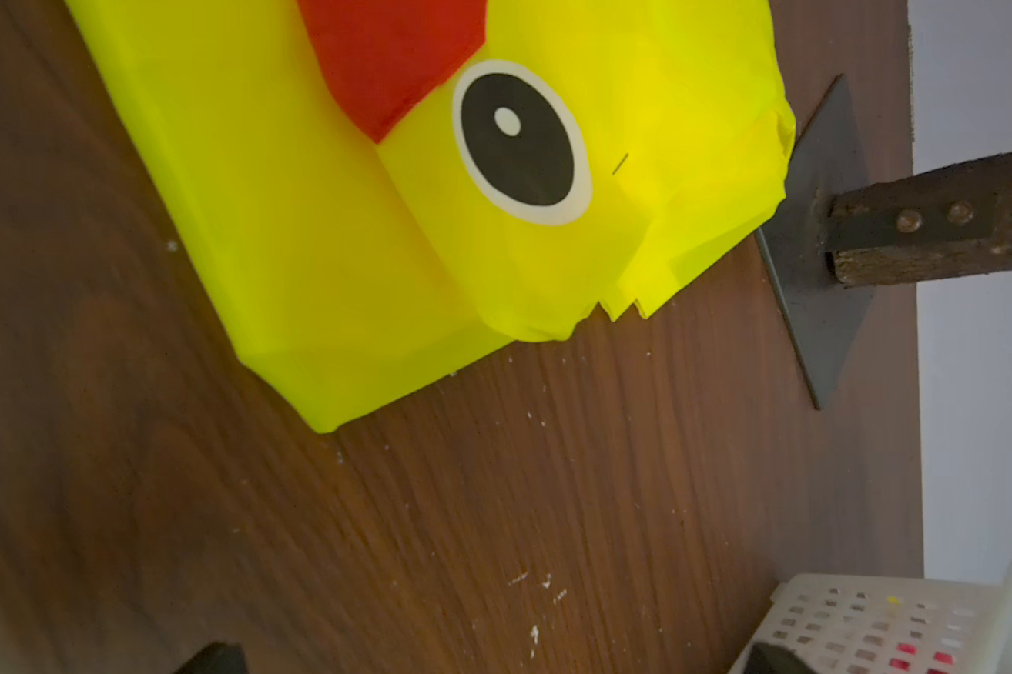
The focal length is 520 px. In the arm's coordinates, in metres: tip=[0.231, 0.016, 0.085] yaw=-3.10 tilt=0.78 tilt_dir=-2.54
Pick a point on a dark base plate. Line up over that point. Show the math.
Dark base plate: at (824, 311)
Where the gripper would land: (331, 523)
Gap right in the image: about 0.319 m
Gap up in the image: about 0.054 m
Image right, in the arm's axes = (cos(yaw), sin(yaw)) = (cos(-3.10), sin(-3.10)) = (-0.999, -0.042)
Image up, in the arm's axes = (-sin(yaw), cos(yaw)) = (0.042, -0.999)
Move = gap right * image right + gap up * image up = 0.319 * (-0.999, -0.042) + 0.054 * (0.042, -0.999) = (-0.316, -0.067) m
Target = tip + move = (0.231, 0.016) + (-0.316, -0.067) = (-0.085, -0.051) m
Length of the move = sqrt((-0.316)^2 + (-0.067)^2) = 0.323 m
Lined up already (within 0.02 m)? 0.323 >= 0.02, so no
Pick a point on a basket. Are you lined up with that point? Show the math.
Basket: at (916, 647)
Where the gripper would land: (331, 523)
Gap right in the image: about 0.232 m
Gap up in the image: about -0.086 m
Image right, in the arm's axes = (cos(yaw), sin(yaw)) = (cos(-3.10), sin(-3.10)) = (-0.999, -0.042)
Image up, in the arm's axes = (-sin(yaw), cos(yaw)) = (0.042, -0.999)
Move = gap right * image right + gap up * image up = 0.232 * (-0.999, -0.042) + (-0.086) * (0.042, -0.999) = (-0.235, 0.076) m
Target = tip + move = (0.231, 0.016) + (-0.235, 0.076) = (-0.004, 0.092) m
Length of the move = sqrt((-0.235)^2 + 0.076^2) = 0.247 m
Lined up (within 0.02 m)? 0.247 >= 0.02, so no
